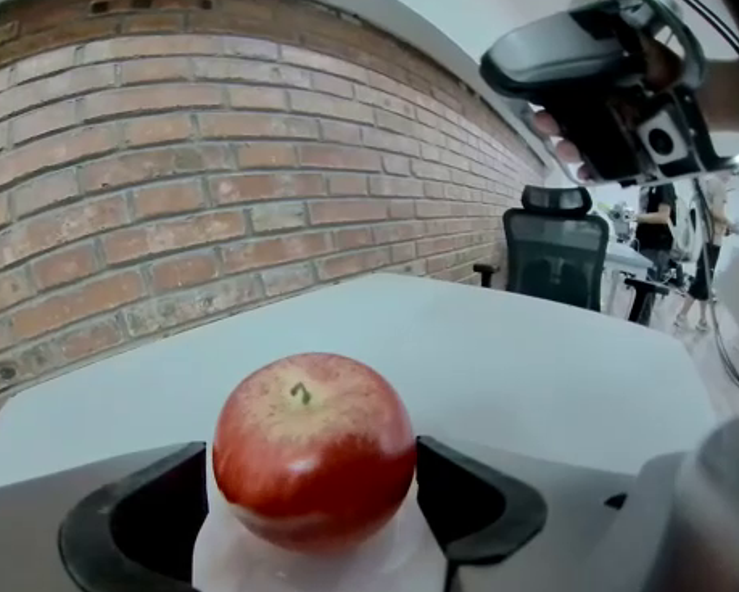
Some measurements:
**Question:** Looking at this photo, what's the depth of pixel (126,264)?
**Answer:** Approximately 0.245 metres

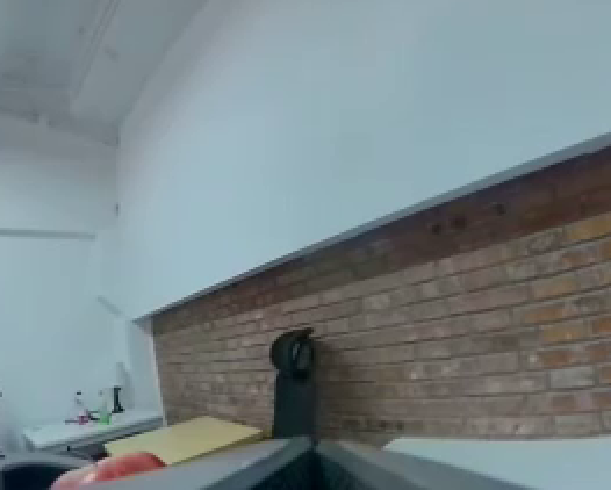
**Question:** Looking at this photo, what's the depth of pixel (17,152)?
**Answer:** Approximately 2.202 metres

